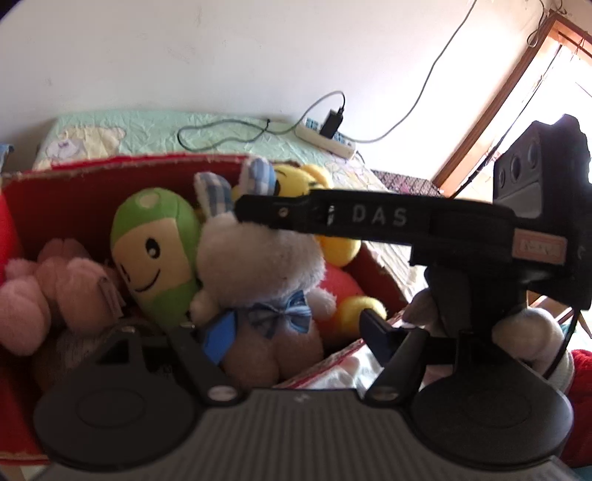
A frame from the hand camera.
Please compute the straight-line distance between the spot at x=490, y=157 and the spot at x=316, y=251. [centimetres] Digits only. 184.9
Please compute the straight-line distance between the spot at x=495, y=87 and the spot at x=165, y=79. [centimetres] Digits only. 148.2
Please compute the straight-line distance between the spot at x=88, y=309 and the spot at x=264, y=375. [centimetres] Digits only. 10.9
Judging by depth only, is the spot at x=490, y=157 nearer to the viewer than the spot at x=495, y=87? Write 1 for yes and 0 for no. 0
